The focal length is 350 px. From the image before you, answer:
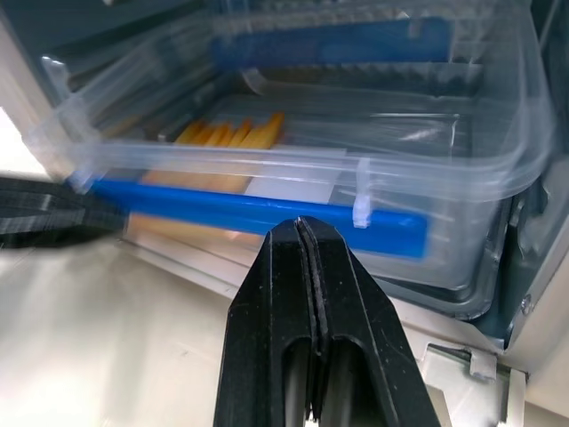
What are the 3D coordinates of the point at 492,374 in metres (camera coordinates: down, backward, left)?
(0.057, -0.122, -0.075)

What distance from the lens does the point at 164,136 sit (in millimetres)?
250

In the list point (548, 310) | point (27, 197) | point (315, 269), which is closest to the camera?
point (315, 269)

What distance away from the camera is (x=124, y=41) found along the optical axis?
0.21 meters

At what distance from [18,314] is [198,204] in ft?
0.58

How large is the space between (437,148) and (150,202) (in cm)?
17.1

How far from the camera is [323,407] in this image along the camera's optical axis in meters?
0.06

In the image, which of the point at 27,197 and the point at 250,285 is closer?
the point at 250,285

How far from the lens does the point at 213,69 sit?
0.942 feet

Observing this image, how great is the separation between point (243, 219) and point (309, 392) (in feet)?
0.25

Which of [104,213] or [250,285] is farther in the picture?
[104,213]

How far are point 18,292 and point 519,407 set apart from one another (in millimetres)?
290

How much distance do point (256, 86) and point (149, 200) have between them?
187mm

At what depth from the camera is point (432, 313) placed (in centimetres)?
13.5

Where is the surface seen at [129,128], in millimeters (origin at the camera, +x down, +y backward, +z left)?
(-54, -223, 96)

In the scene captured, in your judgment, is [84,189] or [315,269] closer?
[315,269]

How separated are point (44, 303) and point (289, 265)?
0.23 metres

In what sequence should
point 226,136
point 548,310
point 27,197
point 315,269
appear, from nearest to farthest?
point 315,269 → point 548,310 → point 27,197 → point 226,136

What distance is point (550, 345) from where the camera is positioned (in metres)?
0.10

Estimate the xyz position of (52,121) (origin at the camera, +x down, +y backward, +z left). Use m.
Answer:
(-0.049, -0.185, 0.121)

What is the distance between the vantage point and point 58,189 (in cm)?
14.6

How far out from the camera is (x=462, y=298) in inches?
5.50

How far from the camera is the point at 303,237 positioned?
79 mm
